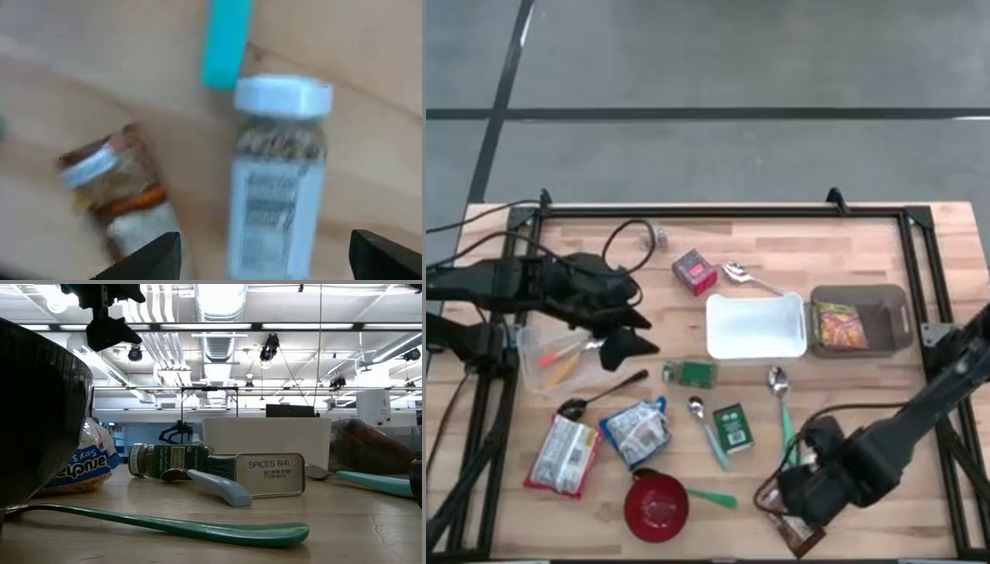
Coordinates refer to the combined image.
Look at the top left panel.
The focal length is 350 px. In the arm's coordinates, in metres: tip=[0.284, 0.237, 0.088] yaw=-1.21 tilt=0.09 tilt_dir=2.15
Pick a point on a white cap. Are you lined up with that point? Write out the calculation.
White cap: pixel (283, 98)
Spot straight below the gripper: (275, 189)
Offset right in the picture ≈ 0.002 m
Offset up in the picture ≈ 0.040 m
Picture right, in the arm's axes = (cos(yaw), sin(yaw)) = (cos(-1.21), sin(-1.21)) = (0.353, -0.936)
Picture up, in the arm's axes = (-sin(yaw), cos(yaw)) = (0.936, 0.353)
Move = offset right × picture right + offset up × picture up = 0.002 × (0.353, -0.936) + 0.040 × (0.936, 0.353) = (0.038, 0.012) m
New position = tip + move = (0.284, 0.237) + (0.038, 0.012) = (0.322, 0.249) m
Distance to move = √(0.038² + 0.012²) = 0.040 m
Lined up (within 0.02 m)? 0.040 ≥ 0.02, so no
